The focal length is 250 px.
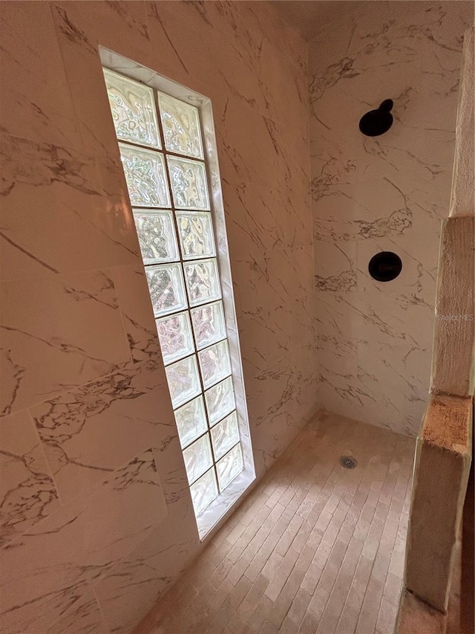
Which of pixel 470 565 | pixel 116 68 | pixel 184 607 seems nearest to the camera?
pixel 470 565

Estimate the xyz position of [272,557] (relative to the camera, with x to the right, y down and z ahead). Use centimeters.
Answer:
(17, 116, 123)

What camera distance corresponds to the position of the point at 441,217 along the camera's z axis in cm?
146

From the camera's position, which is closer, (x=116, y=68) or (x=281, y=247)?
(x=116, y=68)

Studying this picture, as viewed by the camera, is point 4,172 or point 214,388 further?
point 214,388

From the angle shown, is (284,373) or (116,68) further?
(284,373)

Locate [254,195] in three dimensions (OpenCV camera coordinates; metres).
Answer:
(0.09, -0.65, 1.36)

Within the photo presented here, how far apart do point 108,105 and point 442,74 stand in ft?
5.39

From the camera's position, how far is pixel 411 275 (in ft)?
5.26

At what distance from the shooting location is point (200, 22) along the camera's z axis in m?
1.02

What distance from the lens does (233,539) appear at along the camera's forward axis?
1.32 m

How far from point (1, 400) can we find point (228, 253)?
3.23ft

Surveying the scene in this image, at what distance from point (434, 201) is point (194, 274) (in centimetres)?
143

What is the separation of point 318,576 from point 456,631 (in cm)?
80

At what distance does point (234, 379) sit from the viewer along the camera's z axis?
57.2 inches

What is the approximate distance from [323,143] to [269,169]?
0.57 m

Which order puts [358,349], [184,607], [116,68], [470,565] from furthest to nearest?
[358,349] > [184,607] > [116,68] > [470,565]

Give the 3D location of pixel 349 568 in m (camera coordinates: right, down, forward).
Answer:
(0.51, 1.15, 1.16)

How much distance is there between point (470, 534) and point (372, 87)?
2.08 metres

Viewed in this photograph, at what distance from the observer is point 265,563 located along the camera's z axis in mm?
1207

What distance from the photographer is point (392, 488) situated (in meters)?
1.50

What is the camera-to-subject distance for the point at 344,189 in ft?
5.58

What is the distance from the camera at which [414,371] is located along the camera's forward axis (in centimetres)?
173
